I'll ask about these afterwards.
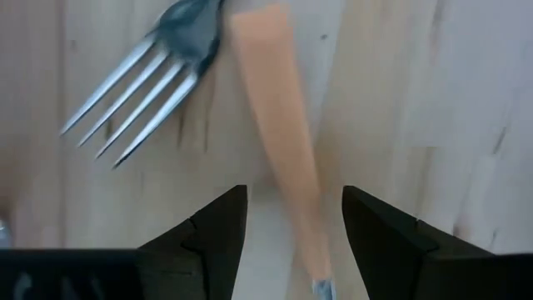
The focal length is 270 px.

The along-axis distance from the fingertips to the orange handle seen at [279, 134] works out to 0.4 inches.
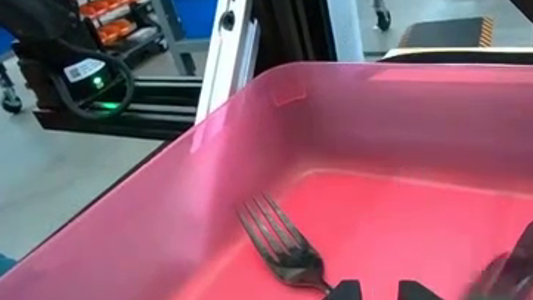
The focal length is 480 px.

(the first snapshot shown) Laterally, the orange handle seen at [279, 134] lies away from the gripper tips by 0.2 inches to the left.
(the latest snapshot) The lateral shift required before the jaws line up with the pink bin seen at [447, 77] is 1.8 inches to the right.
